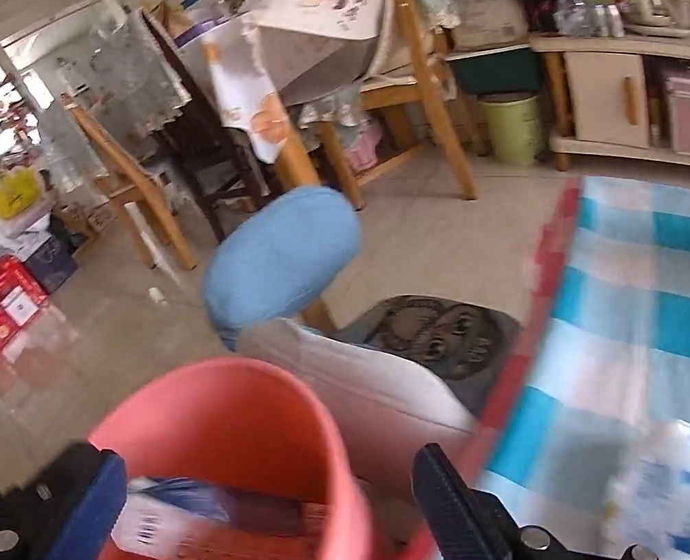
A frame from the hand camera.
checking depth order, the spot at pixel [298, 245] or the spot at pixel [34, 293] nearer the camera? Of the spot at pixel [298, 245] and the spot at pixel [34, 293], the camera is closer to the spot at pixel [298, 245].
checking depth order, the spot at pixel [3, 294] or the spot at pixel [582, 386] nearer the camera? Of the spot at pixel [3, 294] and the spot at pixel [582, 386], the camera is closer to the spot at pixel [582, 386].
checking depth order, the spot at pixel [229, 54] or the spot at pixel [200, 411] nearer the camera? Of the spot at pixel [229, 54] and the spot at pixel [200, 411], the camera is closer to the spot at pixel [200, 411].
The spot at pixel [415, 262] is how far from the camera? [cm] Looking through the camera, the spot at pixel [415, 262] is about 117.3 cm away.
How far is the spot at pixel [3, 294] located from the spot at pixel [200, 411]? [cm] Measured in 3D, the distance from the spot at pixel [3, 294] to the spot at pixel [200, 411] is 268.7 cm.
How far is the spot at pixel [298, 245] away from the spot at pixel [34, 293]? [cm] Between the spot at pixel [298, 245] and the spot at pixel [34, 293], the distance is 254.2 cm.
